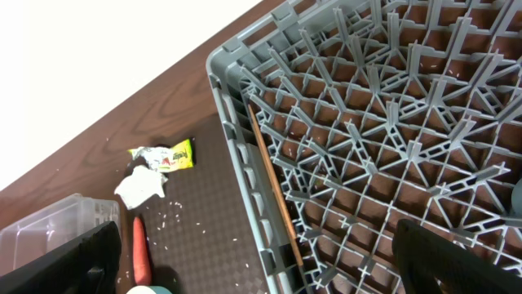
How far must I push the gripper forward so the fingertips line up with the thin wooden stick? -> 11.2 in.
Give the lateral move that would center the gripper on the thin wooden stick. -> 0.9 in right.
